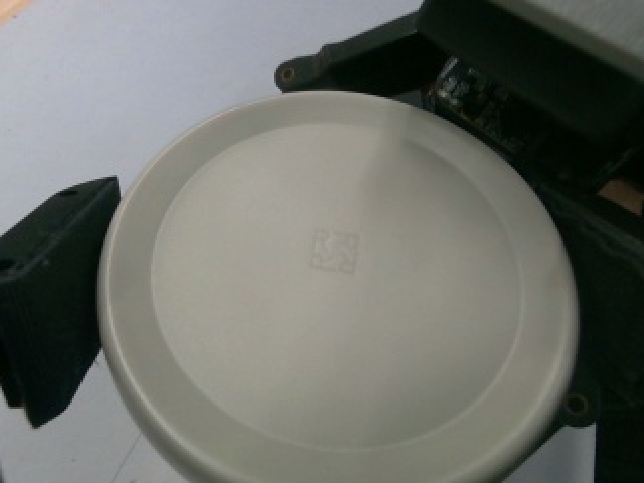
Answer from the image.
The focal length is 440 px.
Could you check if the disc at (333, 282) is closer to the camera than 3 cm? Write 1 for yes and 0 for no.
0
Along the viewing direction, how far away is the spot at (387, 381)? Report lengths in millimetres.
It's about 66 mm away.
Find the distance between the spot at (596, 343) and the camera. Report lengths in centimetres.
7.5 cm from the camera.
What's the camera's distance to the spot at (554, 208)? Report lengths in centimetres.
Around 8.2 cm.
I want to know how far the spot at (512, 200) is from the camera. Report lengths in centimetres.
About 8.1 cm from the camera.
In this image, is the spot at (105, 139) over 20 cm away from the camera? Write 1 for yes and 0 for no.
1
